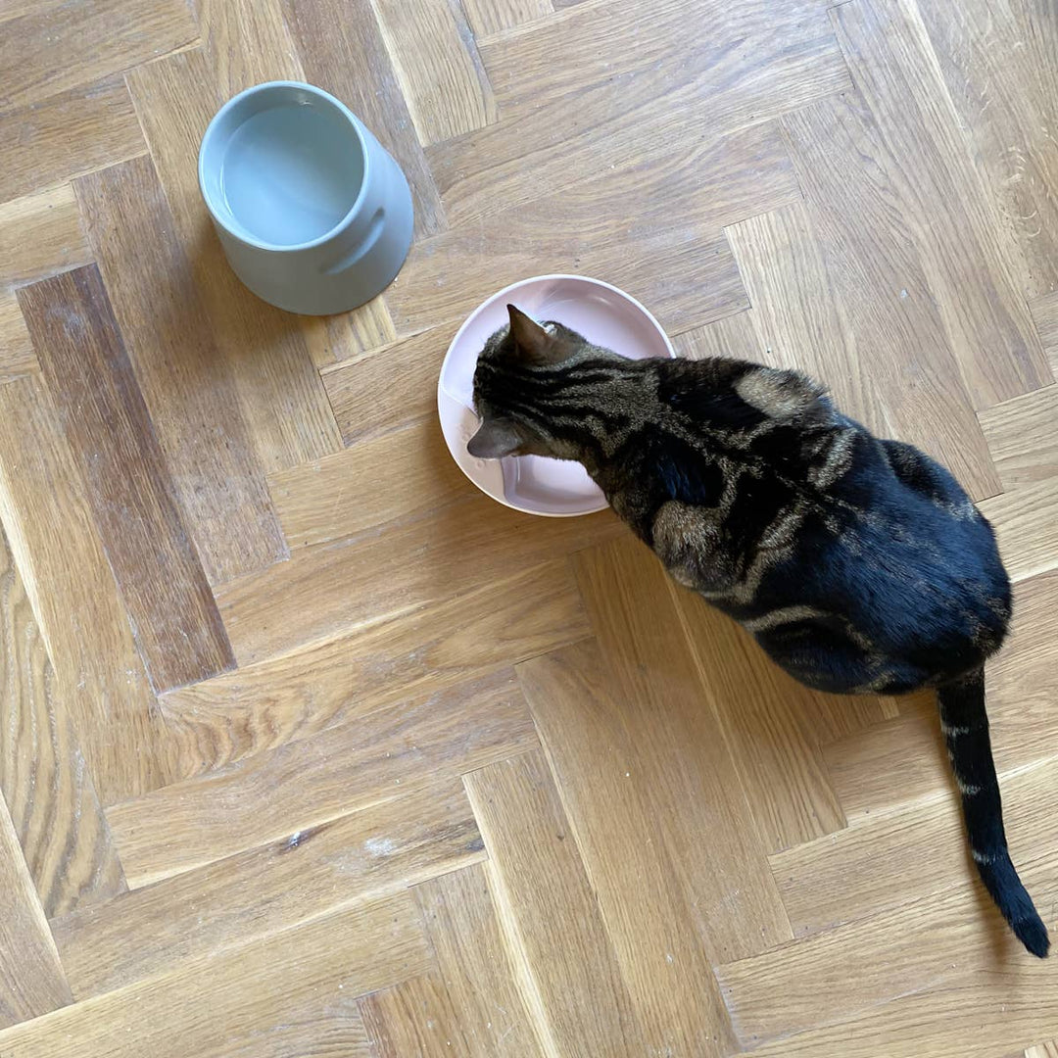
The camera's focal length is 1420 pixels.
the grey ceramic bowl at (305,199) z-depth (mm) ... 1134
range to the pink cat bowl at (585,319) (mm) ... 1145
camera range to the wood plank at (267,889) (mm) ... 1141
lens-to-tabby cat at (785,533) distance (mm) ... 983
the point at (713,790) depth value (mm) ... 1139
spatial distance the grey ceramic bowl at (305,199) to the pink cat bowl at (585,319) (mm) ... 244
